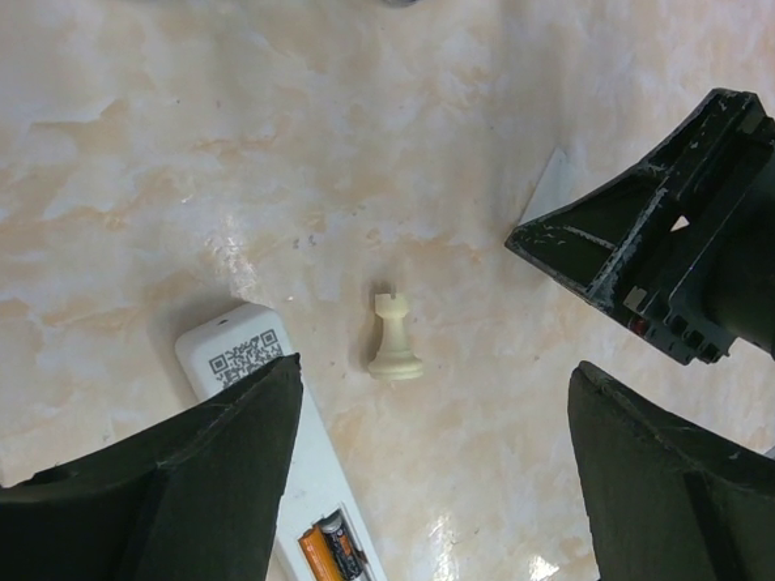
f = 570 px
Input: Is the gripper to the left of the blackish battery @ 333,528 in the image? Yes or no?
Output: No
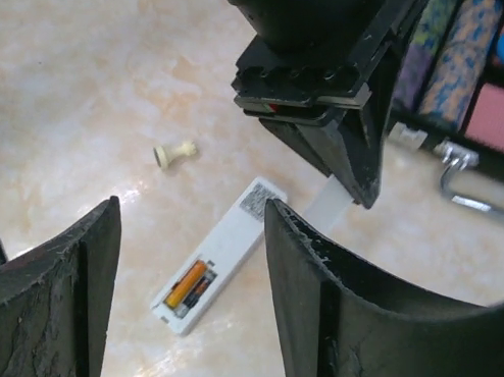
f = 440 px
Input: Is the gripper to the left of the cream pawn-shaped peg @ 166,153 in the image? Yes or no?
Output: No
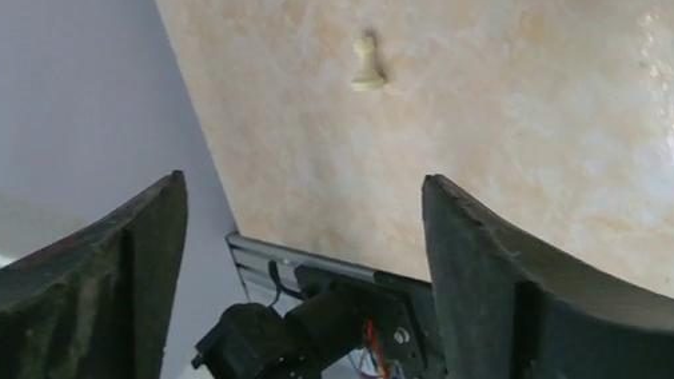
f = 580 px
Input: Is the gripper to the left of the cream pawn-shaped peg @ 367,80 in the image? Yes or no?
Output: Yes
